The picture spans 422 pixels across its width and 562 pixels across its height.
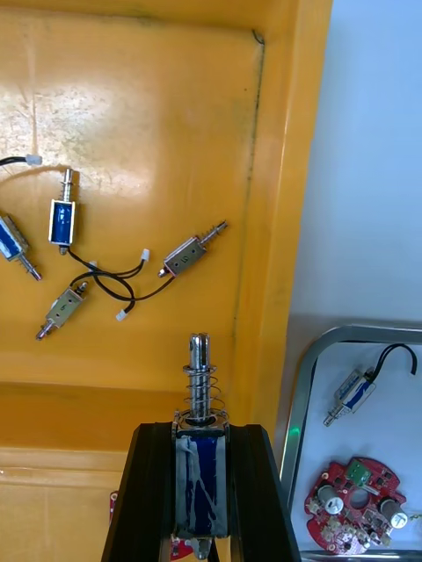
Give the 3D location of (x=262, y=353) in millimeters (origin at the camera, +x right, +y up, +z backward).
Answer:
(36, -48, -206)

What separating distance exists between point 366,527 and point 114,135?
38.9cm

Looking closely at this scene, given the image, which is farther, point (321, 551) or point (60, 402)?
point (321, 551)

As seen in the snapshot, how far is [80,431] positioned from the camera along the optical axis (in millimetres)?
236

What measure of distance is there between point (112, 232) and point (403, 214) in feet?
0.715

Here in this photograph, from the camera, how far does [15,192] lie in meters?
0.246

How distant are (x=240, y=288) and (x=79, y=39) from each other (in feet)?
0.669

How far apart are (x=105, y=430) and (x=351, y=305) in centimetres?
20.6

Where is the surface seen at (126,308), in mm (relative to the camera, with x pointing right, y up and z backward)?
(-58, -28, -263)

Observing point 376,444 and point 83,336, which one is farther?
point 376,444

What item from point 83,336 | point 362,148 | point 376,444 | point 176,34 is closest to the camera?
point 176,34

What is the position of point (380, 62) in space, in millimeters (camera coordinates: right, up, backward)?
(123, 145, -236)

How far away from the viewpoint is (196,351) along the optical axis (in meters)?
0.101

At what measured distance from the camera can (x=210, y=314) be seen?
0.888ft

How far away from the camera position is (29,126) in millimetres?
237

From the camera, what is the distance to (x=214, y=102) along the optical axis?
237 mm

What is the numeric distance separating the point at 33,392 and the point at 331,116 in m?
0.307

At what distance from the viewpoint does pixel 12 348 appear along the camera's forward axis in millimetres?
272

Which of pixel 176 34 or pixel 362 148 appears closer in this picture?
pixel 176 34

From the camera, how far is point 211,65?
0.232 meters

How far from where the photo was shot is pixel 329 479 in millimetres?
298

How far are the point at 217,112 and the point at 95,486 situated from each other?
0.266 metres

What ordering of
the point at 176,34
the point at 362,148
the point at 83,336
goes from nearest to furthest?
the point at 176,34, the point at 362,148, the point at 83,336
